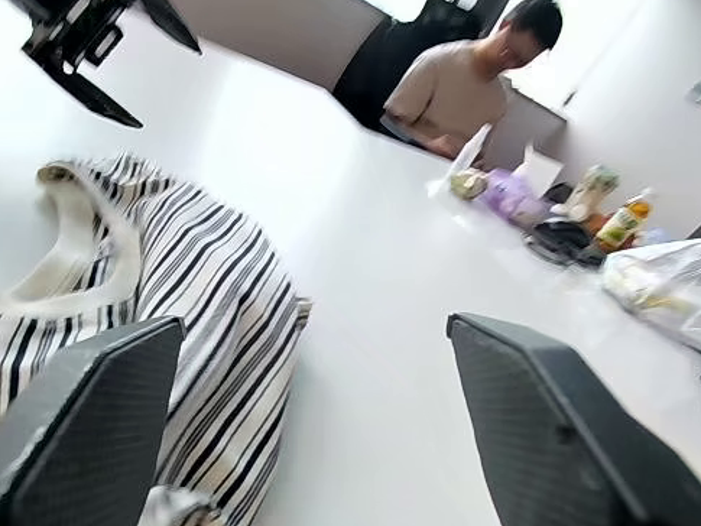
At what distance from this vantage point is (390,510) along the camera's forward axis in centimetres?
23.5

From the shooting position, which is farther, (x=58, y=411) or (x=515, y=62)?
(x=515, y=62)

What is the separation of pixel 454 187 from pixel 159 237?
0.734 metres

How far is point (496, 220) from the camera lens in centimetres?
90.3

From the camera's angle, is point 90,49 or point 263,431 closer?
point 263,431

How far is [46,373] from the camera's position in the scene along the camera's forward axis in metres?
0.065

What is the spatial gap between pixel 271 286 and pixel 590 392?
218mm

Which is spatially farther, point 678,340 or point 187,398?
point 678,340

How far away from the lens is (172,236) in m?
0.284

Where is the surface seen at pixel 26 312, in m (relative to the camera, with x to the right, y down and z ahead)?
(-0.173, 0.026, 0.223)

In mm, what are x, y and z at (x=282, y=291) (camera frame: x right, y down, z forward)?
(-43, 18, 272)

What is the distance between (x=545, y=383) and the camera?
6.6cm

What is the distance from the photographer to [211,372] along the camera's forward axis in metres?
0.204

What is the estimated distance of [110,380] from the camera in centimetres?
6.7

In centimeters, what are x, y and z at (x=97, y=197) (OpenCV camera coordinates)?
(-18.3, -4.8, 31.2)

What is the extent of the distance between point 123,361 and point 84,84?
1.097ft

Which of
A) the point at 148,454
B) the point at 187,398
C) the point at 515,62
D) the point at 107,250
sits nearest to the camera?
the point at 148,454

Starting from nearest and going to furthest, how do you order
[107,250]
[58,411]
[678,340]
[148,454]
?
[58,411]
[148,454]
[107,250]
[678,340]

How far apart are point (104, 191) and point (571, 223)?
0.901m

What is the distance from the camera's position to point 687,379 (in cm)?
66.4

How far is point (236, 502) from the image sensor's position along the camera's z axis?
18.4 cm

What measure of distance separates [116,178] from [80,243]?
6.6 cm

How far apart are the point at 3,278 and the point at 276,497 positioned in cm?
20.2
